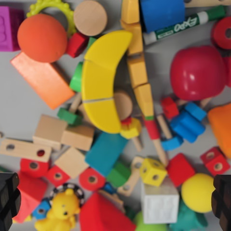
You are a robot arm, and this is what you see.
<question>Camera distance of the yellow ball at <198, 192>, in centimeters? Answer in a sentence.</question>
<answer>The camera is 38.9 cm from the yellow ball at <198, 192>.</answer>
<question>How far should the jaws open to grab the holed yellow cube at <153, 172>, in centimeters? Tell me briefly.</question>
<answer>Roughly 4.3 cm.</answer>
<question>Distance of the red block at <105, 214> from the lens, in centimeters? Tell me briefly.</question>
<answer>Maybe 40.0 cm.</answer>
